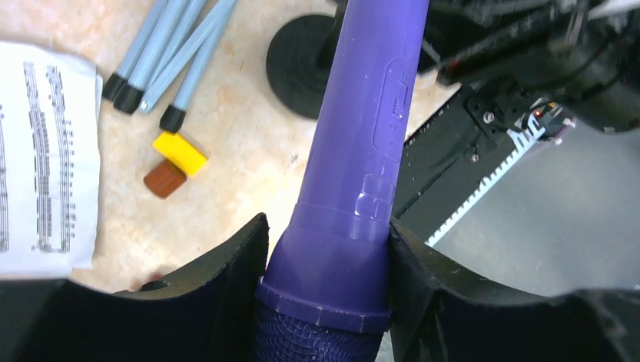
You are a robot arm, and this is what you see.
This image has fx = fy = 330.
the purple microphone at x=363, y=134 range from camera (centimetres): 11
camera-to-spot at pixel x=374, y=73 distance (centimetres): 12
line length the spot at pixel x=452, y=307 to the purple microphone at x=363, y=134 (centimetres): 7
depth at the spot at pixel x=491, y=200 (centimetres): 45
depth order the spot at pixel x=535, y=305 vs the spot at pixel x=18, y=164 - farther: spot at pixel x=18, y=164
